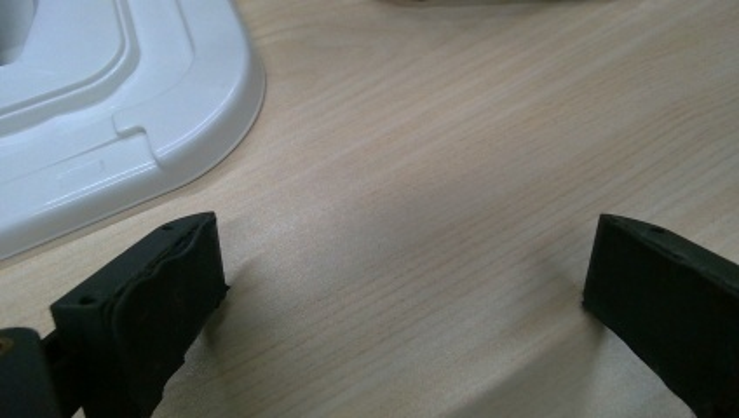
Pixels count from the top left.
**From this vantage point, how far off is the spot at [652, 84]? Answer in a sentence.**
The spot at [652, 84] has a depth from the camera of 13.0cm.

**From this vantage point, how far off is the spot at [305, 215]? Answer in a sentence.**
The spot at [305, 215] has a depth from the camera of 10.8cm.

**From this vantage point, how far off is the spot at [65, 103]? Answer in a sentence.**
The spot at [65, 103] has a depth from the camera of 11.4cm.

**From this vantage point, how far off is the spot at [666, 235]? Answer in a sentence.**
The spot at [666, 235] has a depth from the camera of 7.2cm.

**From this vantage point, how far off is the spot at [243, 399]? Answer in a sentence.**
The spot at [243, 399] has a depth from the camera of 8.7cm.

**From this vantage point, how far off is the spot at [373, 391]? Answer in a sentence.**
The spot at [373, 391] has a depth from the camera of 8.8cm.

